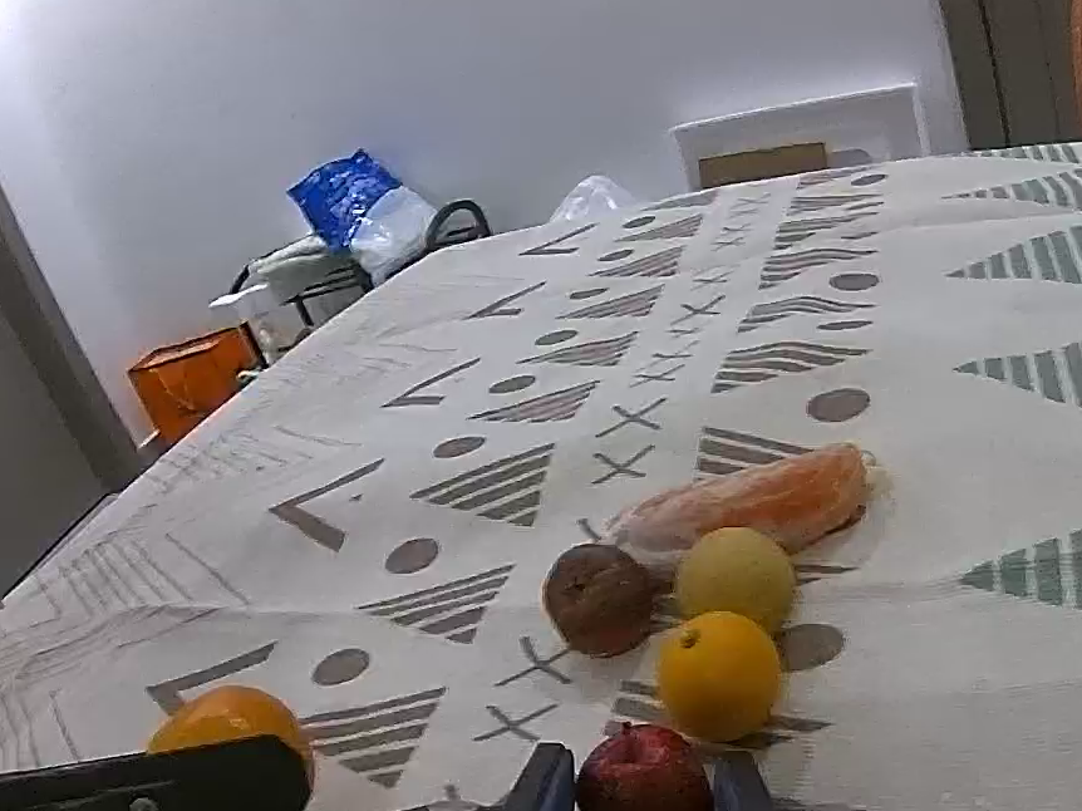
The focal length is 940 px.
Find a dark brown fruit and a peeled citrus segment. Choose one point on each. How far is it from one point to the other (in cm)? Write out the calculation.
Dark brown fruit: pixel (595, 590), depth ≈ 20.4 cm
Peeled citrus segment: pixel (797, 500), depth ≈ 21.3 cm
Gap across the image ≈ 5.0 cm
Depth gap = 21.3 − 20.4 = 0.9 cm
Total distance = √(gap across the image² + depth gap²) = √(5.0² + 0.9²) = 5.1 cm
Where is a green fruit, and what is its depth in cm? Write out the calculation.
Location: (734, 568)
Edges: (678, 565), (794, 587)
Size in the image = √((794 − 678)² + (587 − 565)²) = 118 px
Real size ≈ 2.5 cm
Depth = focal length × real size ÷ size in the image = 940 × 2.5 ÷ 118 = 19.9 cm
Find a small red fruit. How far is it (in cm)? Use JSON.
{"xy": [644, 789], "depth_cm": 14.6}
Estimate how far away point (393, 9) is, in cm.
162.9
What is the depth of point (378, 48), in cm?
169.1
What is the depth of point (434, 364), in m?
0.397
